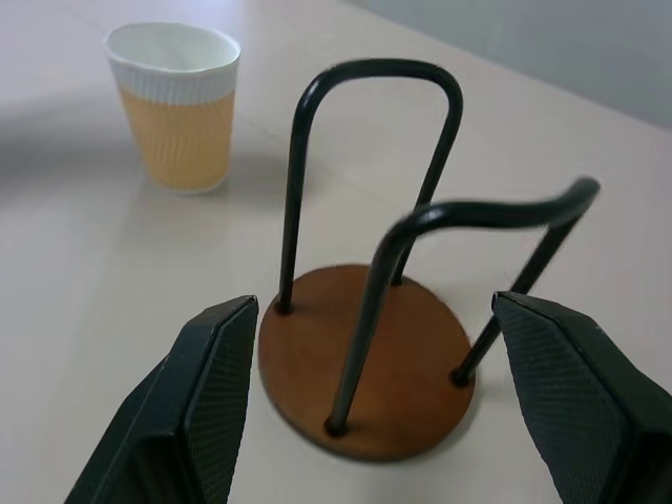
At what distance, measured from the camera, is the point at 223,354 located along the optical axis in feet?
0.25

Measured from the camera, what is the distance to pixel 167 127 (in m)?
0.24

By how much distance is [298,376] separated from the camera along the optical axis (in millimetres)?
185

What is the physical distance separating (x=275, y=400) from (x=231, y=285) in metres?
0.07

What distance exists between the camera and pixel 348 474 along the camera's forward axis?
0.16 m

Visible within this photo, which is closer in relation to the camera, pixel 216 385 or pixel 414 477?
pixel 216 385

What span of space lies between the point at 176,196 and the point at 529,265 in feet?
0.71

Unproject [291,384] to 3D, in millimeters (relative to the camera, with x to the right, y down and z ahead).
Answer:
(-17, 58, 181)

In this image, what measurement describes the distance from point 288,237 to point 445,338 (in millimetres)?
103

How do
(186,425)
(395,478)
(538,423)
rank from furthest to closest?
(395,478), (538,423), (186,425)

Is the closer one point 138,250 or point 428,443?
point 428,443

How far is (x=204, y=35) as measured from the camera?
0.862ft

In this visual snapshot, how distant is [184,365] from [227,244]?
0.595ft

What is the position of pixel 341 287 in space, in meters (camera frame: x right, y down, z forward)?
(0.006, 0.019, 0.228)

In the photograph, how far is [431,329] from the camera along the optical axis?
0.716ft

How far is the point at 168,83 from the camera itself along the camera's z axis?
223mm

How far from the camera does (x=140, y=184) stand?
275 mm
